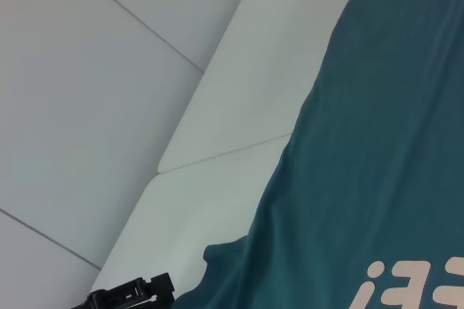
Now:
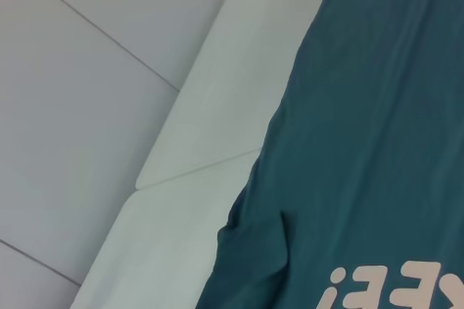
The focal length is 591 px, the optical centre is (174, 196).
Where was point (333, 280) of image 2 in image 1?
[370, 274]
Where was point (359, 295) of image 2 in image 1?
[399, 291]
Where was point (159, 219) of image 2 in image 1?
[182, 205]
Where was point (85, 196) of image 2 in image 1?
[107, 179]
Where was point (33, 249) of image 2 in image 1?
[54, 232]
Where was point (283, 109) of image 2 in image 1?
[315, 94]
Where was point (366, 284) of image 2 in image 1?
[407, 279]
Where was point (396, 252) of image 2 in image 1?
[440, 248]
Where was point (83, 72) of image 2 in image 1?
[107, 53]
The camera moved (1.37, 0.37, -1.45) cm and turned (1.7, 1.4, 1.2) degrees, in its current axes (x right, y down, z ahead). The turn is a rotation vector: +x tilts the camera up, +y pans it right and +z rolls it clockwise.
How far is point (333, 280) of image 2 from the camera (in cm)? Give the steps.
Same point in image 1: (370, 274)
Lens distortion: small
With the camera's turn undone = (370, 274) rotated by (-1.7, -1.4, -1.2) degrees = (357, 287)
Shift in x = 357 - 333 = 24 px
Pixels from centre = 357 - 174 = 183 px
Depth = (focal length * move right - pixels from centre * move ahead) / shift = (591 * 1.37 - 183 * (-1.45)) / 24 = (809.67 - (-265.35)) / 24 = 1075.02 / 24 = 44.8 cm
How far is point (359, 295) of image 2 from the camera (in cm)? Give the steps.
Same point in image 1: (399, 291)
Lens distortion: small
With the camera's turn undone = (399, 291) rotated by (-1.7, -1.4, -1.2) degrees = (386, 304)
Shift in x = 386 - 359 = 27 px
Pixels from centre = 386 - 174 = 212 px
Depth = (focal length * move right - pixels from centre * move ahead) / shift = (591 * 1.37 - 212 * (-1.45)) / 27 = (809.67 - (-307.4)) / 27 = 1117.07 / 27 = 41.4 cm
